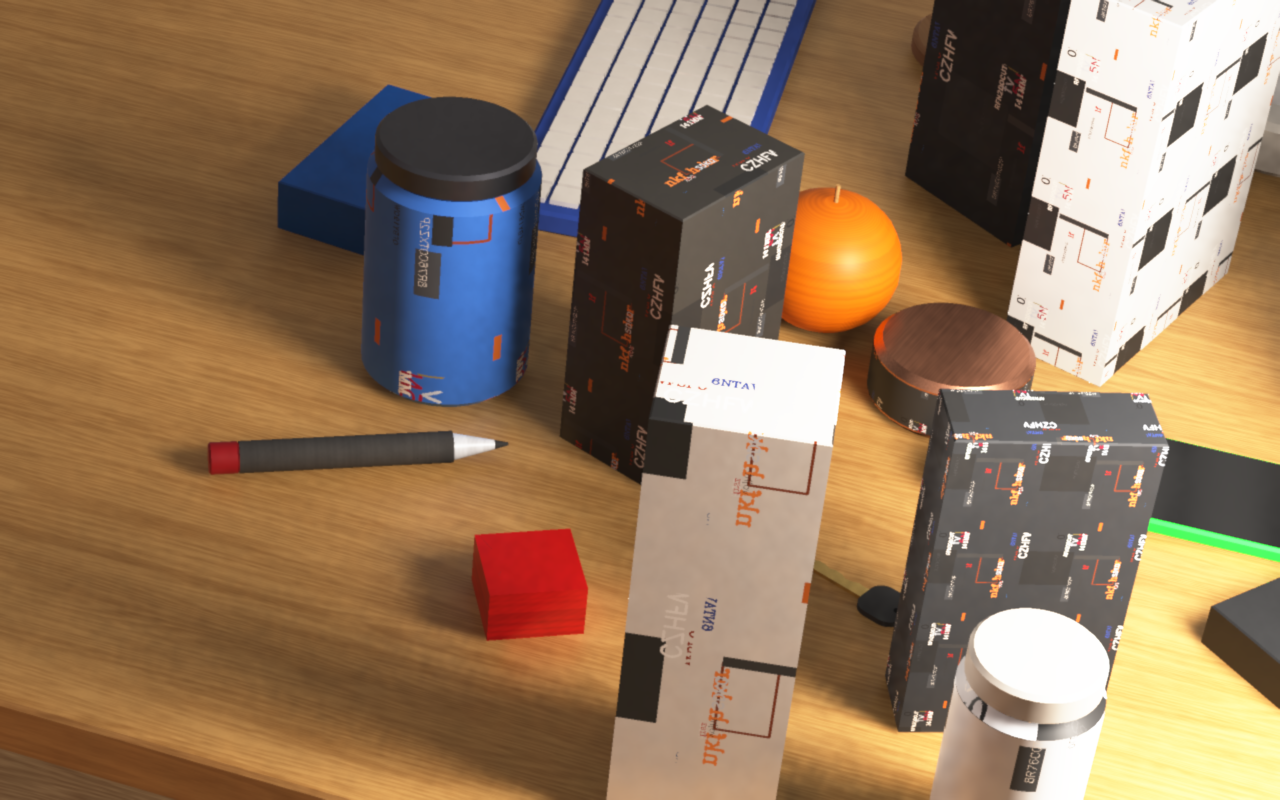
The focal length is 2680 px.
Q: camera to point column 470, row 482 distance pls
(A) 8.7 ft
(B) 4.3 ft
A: (B)
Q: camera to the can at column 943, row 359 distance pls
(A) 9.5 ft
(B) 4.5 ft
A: (B)
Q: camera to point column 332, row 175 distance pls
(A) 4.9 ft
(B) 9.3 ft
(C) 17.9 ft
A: (A)
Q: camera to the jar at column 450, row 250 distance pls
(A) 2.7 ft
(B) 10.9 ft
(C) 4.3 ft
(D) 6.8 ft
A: (C)
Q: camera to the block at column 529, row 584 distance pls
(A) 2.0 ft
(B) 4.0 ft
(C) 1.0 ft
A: (B)
